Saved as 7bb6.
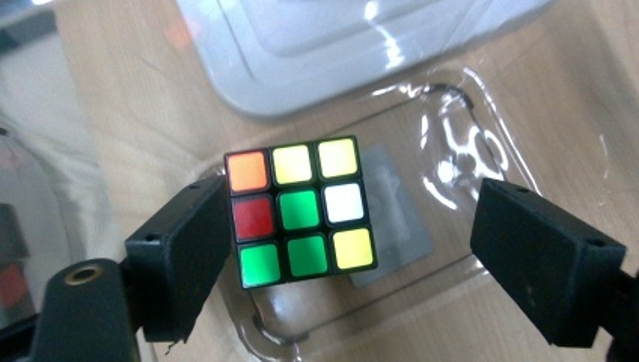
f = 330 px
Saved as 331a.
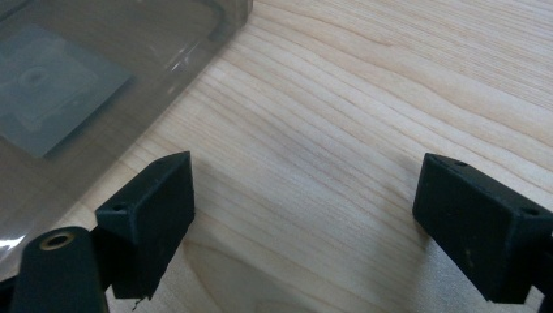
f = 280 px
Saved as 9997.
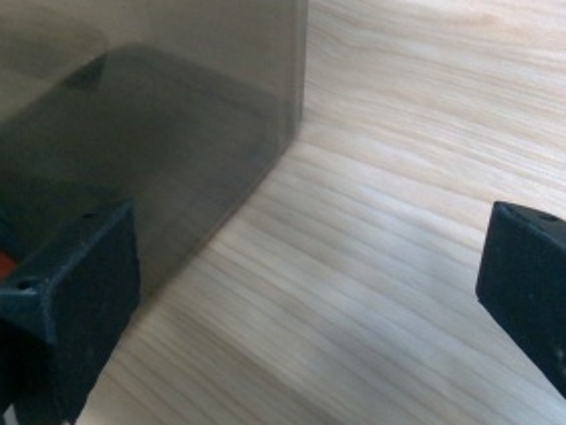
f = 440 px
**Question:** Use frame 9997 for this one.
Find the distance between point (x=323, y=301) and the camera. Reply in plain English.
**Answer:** From the lens, point (x=323, y=301) is about 13.4 cm away.

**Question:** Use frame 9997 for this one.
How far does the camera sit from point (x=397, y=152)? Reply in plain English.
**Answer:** The z-distance from the camera to point (x=397, y=152) is 16.4 cm.

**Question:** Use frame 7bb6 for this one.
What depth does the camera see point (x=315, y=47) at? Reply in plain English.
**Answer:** Point (x=315, y=47) lies at roughly 20.8 cm from the camera.

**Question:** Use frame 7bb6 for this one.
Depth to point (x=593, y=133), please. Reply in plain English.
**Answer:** Judging by eye, point (x=593, y=133) is 20.2 cm from the camera.

